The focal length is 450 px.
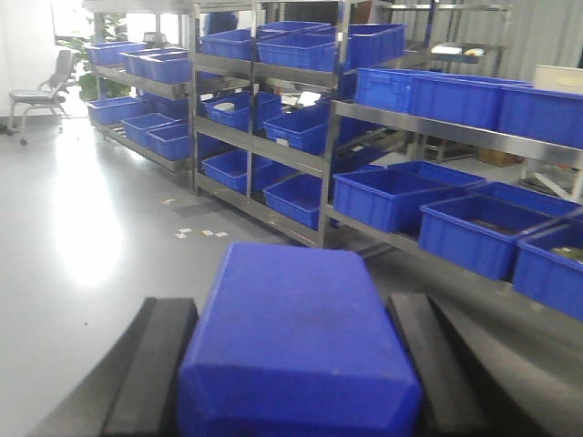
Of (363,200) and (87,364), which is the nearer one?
(87,364)

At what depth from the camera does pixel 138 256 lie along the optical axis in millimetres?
2317

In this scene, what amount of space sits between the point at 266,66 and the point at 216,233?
3.286ft

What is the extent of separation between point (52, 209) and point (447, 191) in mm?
2349

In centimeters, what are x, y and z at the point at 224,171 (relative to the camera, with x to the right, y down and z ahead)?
(-43.1, -19.8, 293.6)

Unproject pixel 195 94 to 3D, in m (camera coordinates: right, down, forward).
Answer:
(-0.638, -0.727, 3.020)

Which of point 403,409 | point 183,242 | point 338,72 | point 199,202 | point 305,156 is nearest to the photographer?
point 403,409

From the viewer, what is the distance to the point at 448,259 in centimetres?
161.3

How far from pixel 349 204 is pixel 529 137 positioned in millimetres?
770

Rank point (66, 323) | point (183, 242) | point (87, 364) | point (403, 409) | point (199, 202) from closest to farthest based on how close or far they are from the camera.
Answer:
1. point (403, 409)
2. point (87, 364)
3. point (66, 323)
4. point (183, 242)
5. point (199, 202)

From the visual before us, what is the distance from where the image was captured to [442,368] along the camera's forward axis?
0.280 feet

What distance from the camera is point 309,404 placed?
0.077 meters

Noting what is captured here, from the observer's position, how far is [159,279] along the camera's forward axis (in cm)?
210.7

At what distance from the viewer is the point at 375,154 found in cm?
237.7

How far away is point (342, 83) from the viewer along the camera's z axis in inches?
81.44

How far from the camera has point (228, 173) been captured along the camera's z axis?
289.8cm

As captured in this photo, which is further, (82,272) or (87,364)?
(82,272)

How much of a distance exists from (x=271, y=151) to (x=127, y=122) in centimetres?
183.2

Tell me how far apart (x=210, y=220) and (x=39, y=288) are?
3.500 ft

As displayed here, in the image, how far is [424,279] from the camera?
7.418ft

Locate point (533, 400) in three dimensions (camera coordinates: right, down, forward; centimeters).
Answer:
(82.1, 67.2, 150.3)

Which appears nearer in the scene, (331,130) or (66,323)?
(66,323)

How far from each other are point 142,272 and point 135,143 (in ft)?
5.884
